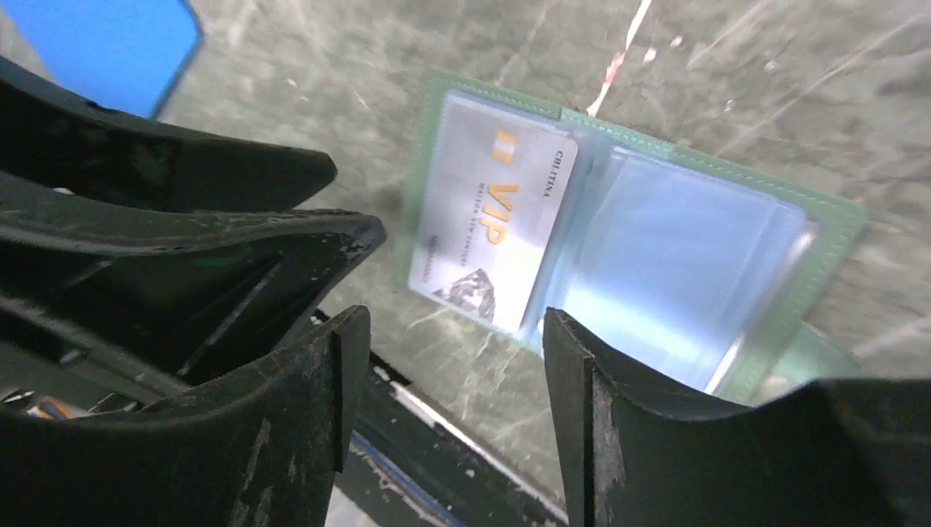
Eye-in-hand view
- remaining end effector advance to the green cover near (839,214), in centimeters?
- About 2.4 cm.
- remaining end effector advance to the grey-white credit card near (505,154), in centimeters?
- About 6.8 cm.
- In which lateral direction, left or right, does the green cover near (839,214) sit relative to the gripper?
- Right.
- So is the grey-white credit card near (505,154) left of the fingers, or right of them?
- Right.
